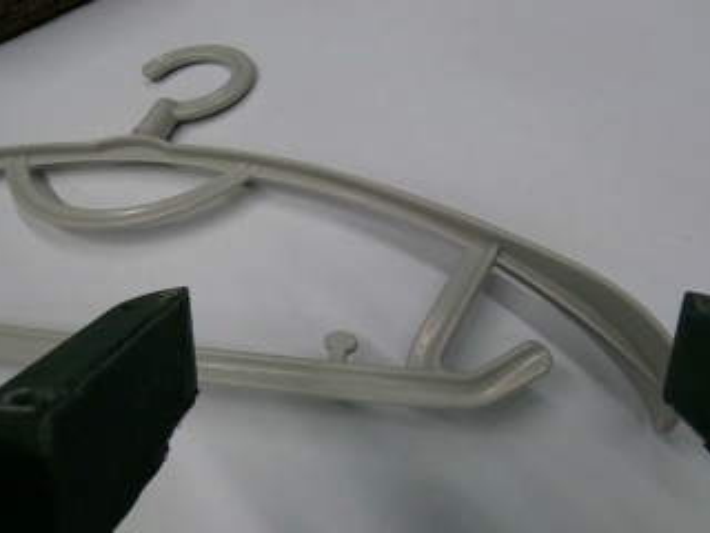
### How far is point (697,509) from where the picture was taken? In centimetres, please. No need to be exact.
approximately 12 centimetres

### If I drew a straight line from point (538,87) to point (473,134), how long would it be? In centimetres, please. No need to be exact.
approximately 4 centimetres

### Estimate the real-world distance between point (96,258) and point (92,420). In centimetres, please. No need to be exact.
approximately 15 centimetres

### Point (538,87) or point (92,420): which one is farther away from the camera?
point (538,87)

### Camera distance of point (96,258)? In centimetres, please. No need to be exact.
approximately 20 centimetres

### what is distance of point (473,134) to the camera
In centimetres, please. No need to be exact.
approximately 21 centimetres

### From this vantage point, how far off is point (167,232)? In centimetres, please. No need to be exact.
approximately 20 centimetres

